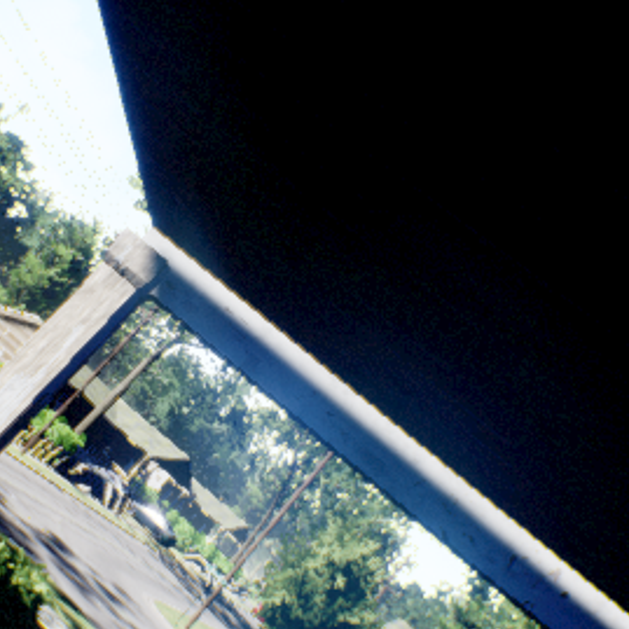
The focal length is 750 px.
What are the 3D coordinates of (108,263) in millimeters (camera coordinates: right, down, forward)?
(-1119, -263, 3898)

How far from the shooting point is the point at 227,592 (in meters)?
66.4

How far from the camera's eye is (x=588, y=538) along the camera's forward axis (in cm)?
331

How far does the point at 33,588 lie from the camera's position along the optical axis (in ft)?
41.2

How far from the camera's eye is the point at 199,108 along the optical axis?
8.30 feet

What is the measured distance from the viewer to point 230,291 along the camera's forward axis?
13.3 feet

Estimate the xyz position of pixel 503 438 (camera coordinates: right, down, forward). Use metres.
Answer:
(0.72, 0.50, 3.05)

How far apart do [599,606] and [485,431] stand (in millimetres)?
1340

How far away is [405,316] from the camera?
2.75m

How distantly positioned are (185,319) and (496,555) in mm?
1974

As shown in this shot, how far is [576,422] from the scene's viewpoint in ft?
8.24

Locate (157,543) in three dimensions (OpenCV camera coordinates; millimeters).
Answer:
(-11567, 16761, 52494)

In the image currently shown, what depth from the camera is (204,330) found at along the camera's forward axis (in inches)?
157

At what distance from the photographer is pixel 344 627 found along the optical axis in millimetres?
27772
